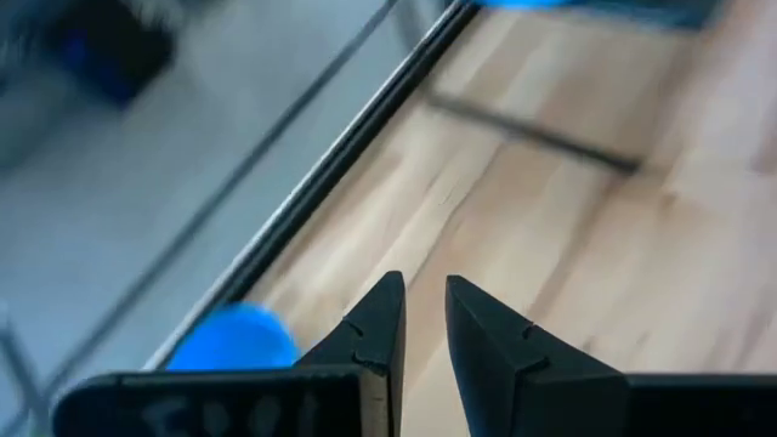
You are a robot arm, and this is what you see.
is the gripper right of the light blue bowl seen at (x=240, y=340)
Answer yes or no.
yes
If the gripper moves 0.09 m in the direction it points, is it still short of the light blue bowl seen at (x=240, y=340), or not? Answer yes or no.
yes
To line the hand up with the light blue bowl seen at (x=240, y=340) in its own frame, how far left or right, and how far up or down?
0.143 m to the left and 0.159 m down
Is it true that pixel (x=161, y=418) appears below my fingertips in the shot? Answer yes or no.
yes
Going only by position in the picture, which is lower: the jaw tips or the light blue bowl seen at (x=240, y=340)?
the light blue bowl seen at (x=240, y=340)
